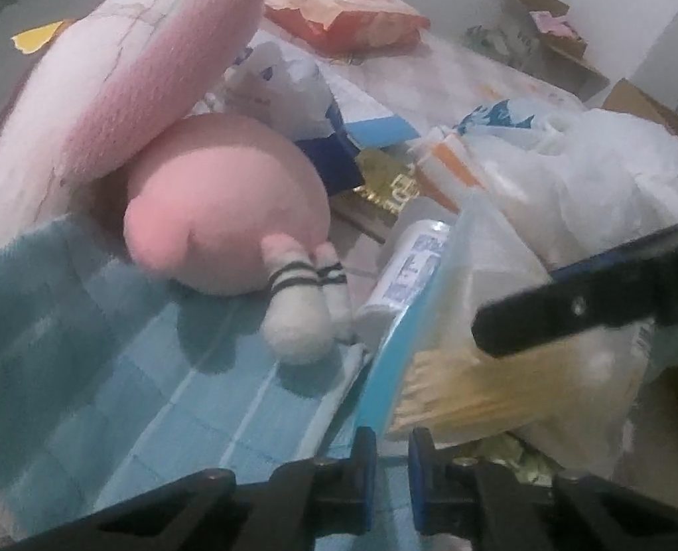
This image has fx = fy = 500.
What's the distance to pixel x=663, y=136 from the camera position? 11.6 inches
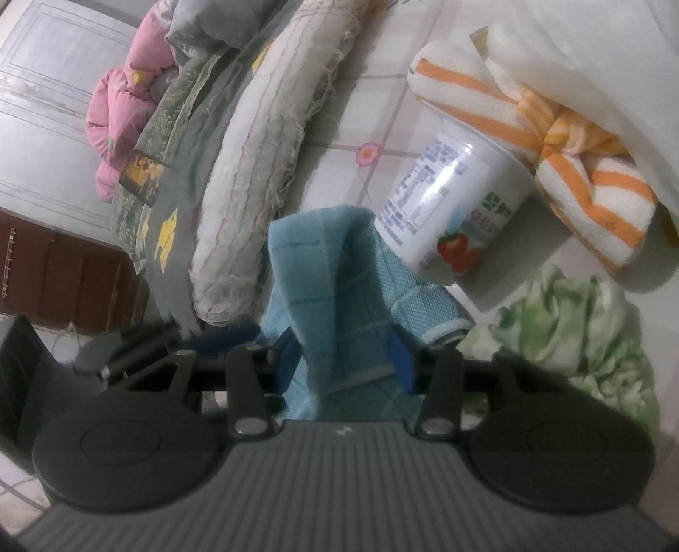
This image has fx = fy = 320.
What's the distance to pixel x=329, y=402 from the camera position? 4.8 inches
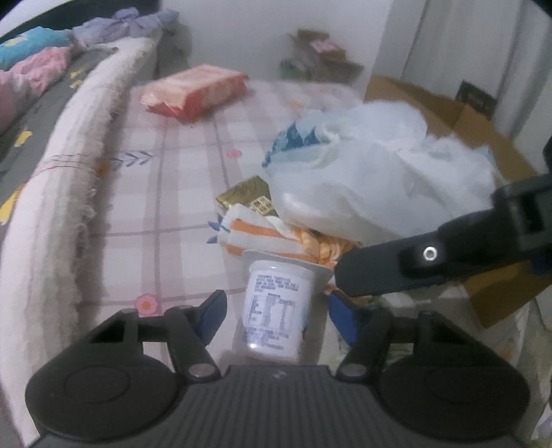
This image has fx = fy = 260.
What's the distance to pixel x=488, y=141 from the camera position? 14.4 inches
